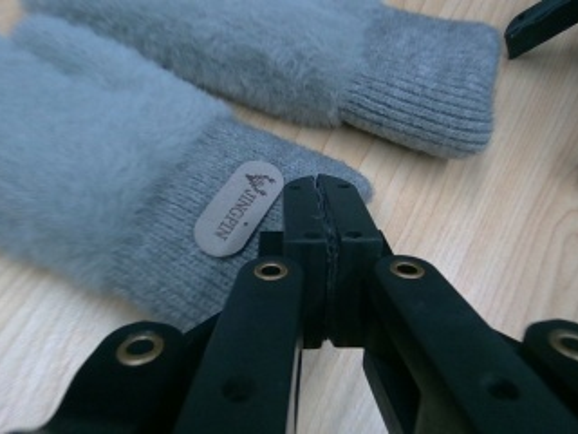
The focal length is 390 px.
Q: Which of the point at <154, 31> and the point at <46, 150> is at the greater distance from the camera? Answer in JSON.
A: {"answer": "point at <154, 31>"}
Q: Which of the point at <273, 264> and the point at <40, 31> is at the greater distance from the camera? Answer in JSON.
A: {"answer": "point at <40, 31>"}
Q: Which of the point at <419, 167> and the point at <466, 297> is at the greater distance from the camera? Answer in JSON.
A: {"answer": "point at <419, 167>"}
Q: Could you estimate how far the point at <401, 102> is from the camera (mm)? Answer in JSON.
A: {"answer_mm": 161}
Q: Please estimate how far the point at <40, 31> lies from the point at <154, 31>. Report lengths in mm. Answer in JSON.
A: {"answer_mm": 47}
